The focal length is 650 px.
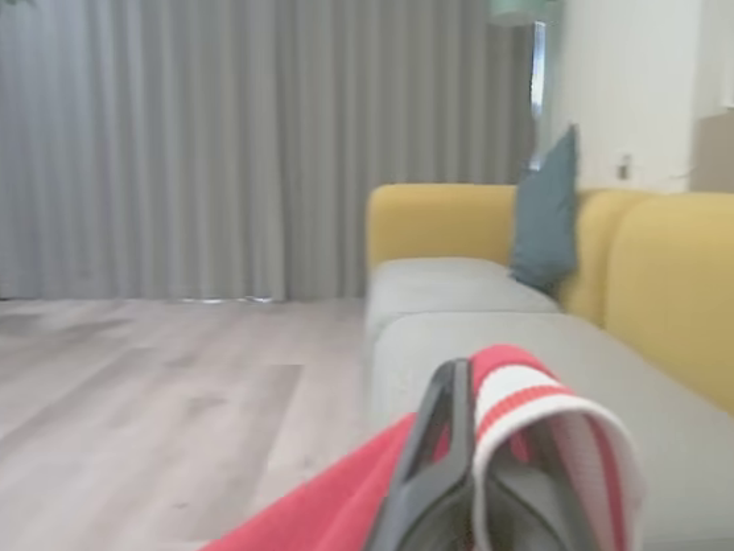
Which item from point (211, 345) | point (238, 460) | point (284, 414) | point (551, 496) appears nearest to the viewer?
point (551, 496)

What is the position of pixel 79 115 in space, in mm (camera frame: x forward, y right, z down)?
(3851, -1542, -863)

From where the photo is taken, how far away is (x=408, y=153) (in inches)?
149.82

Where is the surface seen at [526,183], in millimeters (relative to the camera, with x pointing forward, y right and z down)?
(2186, 545, -318)

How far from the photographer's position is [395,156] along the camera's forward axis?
3.810m

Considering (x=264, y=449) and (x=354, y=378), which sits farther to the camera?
(x=354, y=378)

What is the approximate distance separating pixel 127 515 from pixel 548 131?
2.884m

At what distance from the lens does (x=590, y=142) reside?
2773 mm

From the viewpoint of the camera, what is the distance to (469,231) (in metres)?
2.875

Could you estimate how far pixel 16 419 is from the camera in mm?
1997

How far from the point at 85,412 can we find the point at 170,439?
14.88 inches

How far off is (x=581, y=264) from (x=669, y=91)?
2.226 feet

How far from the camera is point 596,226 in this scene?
1.763 meters

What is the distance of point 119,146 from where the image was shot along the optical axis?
3.864m

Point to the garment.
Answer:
(540, 408)

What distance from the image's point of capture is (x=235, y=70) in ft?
12.414

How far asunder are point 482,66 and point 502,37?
0.647 feet

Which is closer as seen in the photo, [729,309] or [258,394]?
[729,309]
